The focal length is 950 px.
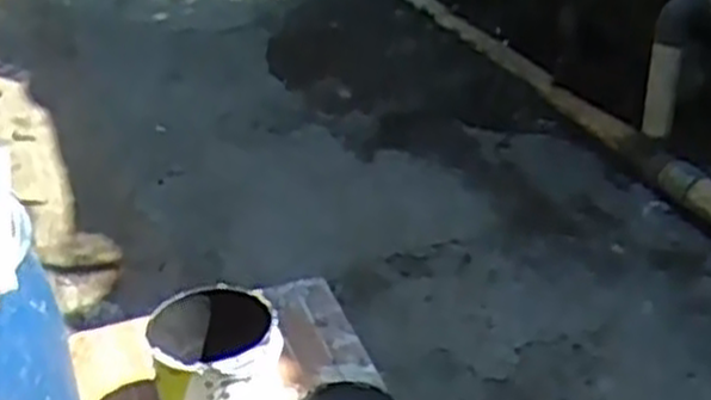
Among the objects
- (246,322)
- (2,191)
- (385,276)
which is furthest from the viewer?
(385,276)

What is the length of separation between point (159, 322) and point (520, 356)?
1193mm

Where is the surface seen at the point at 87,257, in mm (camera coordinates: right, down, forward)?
(-725, 156, 2625)

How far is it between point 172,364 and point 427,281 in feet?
4.054

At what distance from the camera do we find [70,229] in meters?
2.712

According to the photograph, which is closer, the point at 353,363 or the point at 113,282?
the point at 353,363

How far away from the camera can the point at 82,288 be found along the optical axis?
8.446 feet

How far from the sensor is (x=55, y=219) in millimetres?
2794

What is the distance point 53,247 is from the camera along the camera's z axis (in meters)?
2.731

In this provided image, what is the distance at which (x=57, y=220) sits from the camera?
2.784 meters

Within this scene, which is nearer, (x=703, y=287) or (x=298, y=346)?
(x=298, y=346)

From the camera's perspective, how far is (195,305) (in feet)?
4.771

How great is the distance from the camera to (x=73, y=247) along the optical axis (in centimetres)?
267.7

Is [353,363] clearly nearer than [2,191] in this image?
No

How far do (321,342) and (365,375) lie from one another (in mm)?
114

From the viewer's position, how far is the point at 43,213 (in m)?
2.846

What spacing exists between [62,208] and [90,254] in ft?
0.926

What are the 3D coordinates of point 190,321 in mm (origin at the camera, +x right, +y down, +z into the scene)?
(-248, 183, 1444)

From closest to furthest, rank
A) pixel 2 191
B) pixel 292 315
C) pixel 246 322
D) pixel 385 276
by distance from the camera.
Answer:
pixel 2 191, pixel 246 322, pixel 292 315, pixel 385 276

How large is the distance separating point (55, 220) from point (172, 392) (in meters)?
1.581

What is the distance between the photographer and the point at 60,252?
8.814 ft

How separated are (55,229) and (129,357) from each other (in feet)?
4.342

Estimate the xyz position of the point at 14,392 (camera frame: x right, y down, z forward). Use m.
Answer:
(-0.442, 0.250, 1.261)
